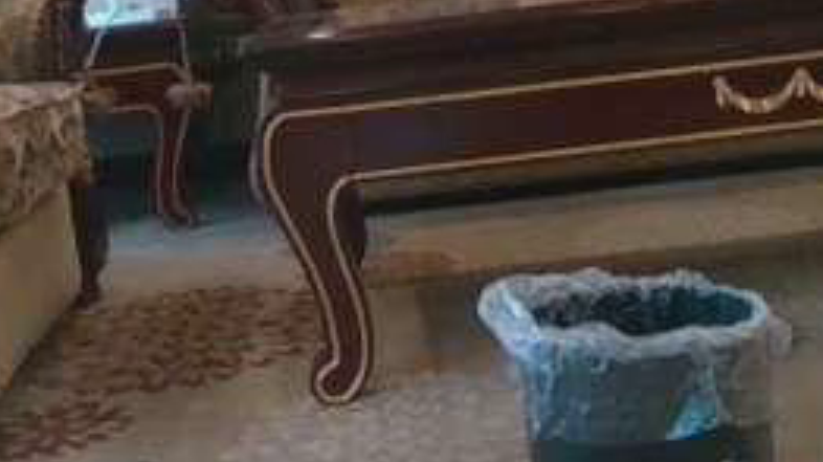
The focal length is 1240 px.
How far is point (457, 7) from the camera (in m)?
1.780
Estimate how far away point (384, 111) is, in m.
1.652
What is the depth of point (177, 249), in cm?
281.4
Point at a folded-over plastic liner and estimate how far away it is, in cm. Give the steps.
Pixel: (626, 359)
Opposite edges: (516, 358), (774, 358)
Span in pixels = 774 - 516 = 258 px
Real span ≈ 21.3 cm
Distance from the camera = focal length · real span / span in pixels = 1240 · 21.3 / 258 = 102.4 cm
